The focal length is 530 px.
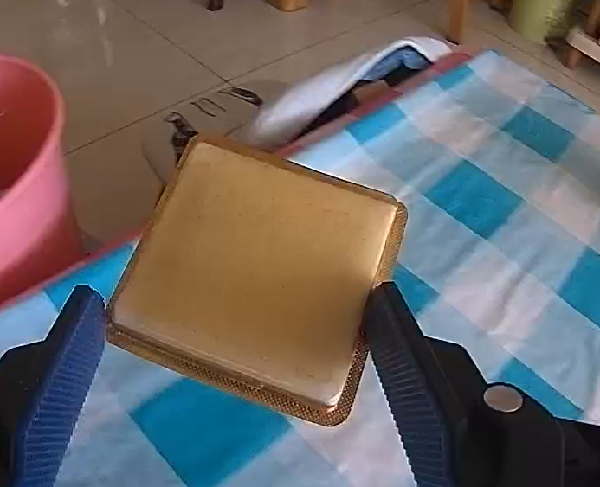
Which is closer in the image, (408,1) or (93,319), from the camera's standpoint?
(93,319)

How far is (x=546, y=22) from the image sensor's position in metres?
1.358

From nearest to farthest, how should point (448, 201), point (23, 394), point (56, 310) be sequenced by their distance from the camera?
point (23, 394), point (56, 310), point (448, 201)

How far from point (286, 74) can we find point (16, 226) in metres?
1.031

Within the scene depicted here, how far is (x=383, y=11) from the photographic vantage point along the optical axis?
4.781 ft

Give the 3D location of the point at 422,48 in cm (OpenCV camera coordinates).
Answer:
(11.2, -17.0, 44.4)

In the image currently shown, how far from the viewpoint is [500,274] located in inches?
12.27

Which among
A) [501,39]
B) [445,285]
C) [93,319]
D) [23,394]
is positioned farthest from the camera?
[501,39]

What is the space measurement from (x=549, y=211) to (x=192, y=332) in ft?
1.017

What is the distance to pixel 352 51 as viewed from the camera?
130.7 centimetres

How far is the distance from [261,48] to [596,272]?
1.142 metres

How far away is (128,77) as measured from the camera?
1186 millimetres

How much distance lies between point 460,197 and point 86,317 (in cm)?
29.3

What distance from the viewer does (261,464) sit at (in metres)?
0.230

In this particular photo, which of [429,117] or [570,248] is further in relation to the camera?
[429,117]

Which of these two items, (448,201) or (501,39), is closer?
(448,201)

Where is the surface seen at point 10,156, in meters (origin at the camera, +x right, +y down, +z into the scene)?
(-0.228, -0.064, 0.374)

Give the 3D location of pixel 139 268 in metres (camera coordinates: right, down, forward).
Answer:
(-0.037, 0.006, 0.119)

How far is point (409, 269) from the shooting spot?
0.309 metres

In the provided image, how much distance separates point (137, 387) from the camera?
0.247 meters

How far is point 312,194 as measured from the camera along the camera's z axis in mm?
131

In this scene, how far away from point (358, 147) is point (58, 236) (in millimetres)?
212

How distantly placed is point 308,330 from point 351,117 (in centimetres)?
30.7
